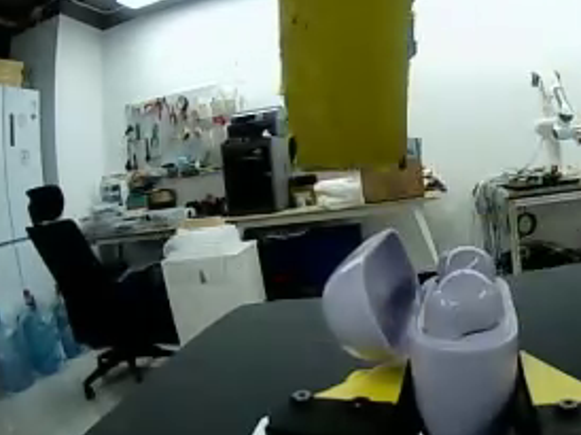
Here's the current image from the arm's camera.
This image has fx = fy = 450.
What's the z-distance of the spot at (134, 96) from the camera?
A) 112 cm
B) 372 cm
C) 204 cm
B
Report the depth value at the spot at (179, 28).
A) 354 cm
B) 536 cm
A
Estimate the distance between the camera and the spot at (338, 198).
A) 828 cm
B) 150 cm
C) 265 cm
D) 469 cm
C
Estimate, in the real 3D scene, the distance from the spot at (109, 71) to the spot at (134, 96).
A) 91 cm
B) 46 cm
B
I'd like the distance from the camera to the spot at (550, 141).
A) 113 cm
B) 238 cm
B
Of the two, the spot at (107, 130) and the spot at (219, 266), which one is farther back?
A) the spot at (107, 130)
B) the spot at (219, 266)
A
Along the viewing direction, how far away is the spot at (109, 71)?
A) 383 cm
B) 253 cm
A
Estimate the real-world distance between the spot at (338, 198) and the spot at (107, 130).
A) 244 cm
B) 138 cm
A
